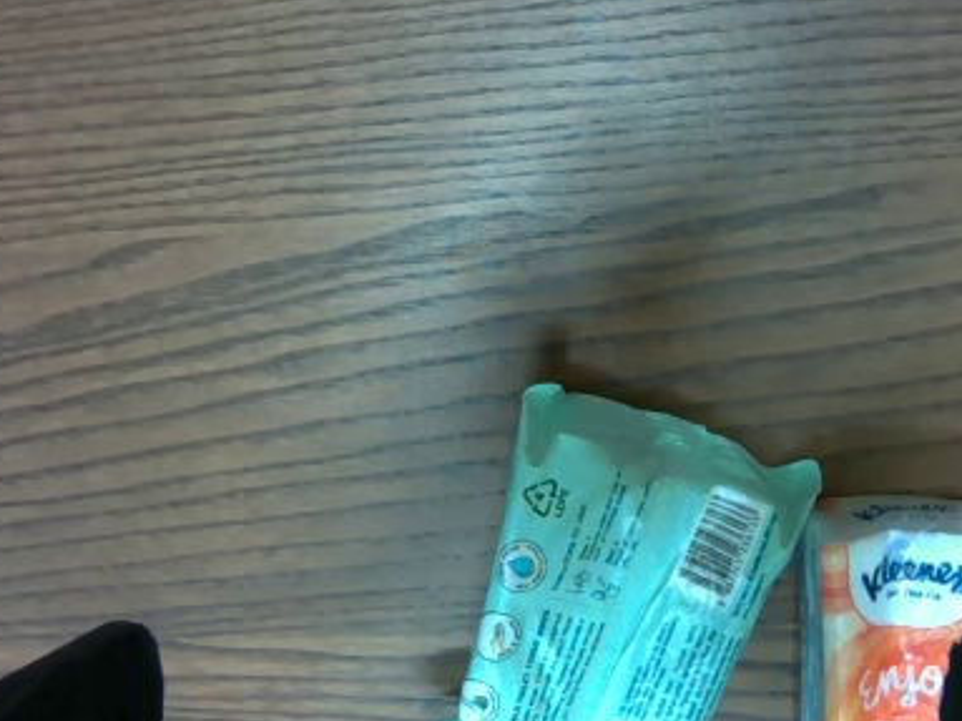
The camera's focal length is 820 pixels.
1. Is the orange packet located at 920,563 left or right of the robot hand?
Right.
2. From where this photo was taken, how far away is the orange packet located at 920,563? (in centimetres)
19.5 cm.
3. Say how far the tool tip is from the green packet located at 651,521. (in centimetres)
11.1 cm.
